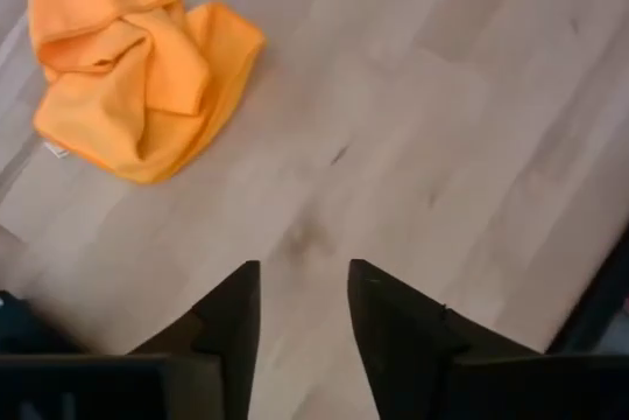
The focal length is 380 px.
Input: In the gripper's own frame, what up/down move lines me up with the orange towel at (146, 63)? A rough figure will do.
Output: Move 7 cm up.
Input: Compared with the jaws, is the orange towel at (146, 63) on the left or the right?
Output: My answer: left.
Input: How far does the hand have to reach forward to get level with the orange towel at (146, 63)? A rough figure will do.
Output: 26 cm forward.
